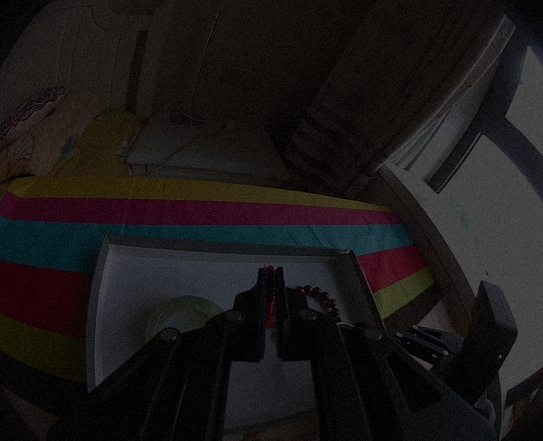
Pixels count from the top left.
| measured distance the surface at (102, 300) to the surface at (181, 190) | 7.0 inches |
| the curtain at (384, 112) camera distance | 20.9 inches |
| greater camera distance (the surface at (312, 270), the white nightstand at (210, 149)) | the white nightstand at (210, 149) |
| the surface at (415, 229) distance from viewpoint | 17.5 inches |
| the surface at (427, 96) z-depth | 13.4 inches |
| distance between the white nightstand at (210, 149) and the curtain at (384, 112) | 22.6 inches |
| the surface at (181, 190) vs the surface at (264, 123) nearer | the surface at (181, 190) |
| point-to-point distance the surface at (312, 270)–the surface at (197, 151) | 20.2 inches |
